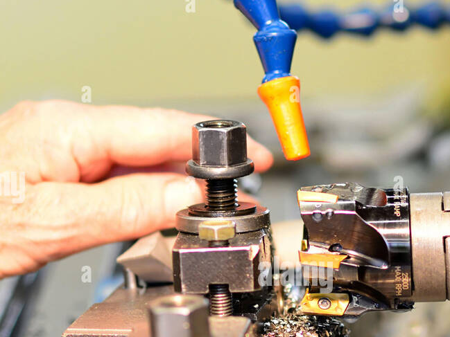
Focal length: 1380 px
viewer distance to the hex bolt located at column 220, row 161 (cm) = 50.7
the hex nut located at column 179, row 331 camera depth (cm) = 44.1
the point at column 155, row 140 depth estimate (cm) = 59.7
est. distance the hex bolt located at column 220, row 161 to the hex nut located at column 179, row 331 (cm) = 9.0
